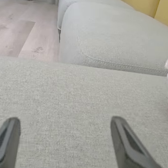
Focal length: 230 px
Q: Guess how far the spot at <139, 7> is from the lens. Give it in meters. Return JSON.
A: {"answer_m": 1.918}
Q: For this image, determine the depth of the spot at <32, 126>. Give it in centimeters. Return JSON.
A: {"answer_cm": 24.5}
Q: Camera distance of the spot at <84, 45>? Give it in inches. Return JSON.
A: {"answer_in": 28.4}
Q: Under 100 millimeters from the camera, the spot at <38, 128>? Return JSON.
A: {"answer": false}
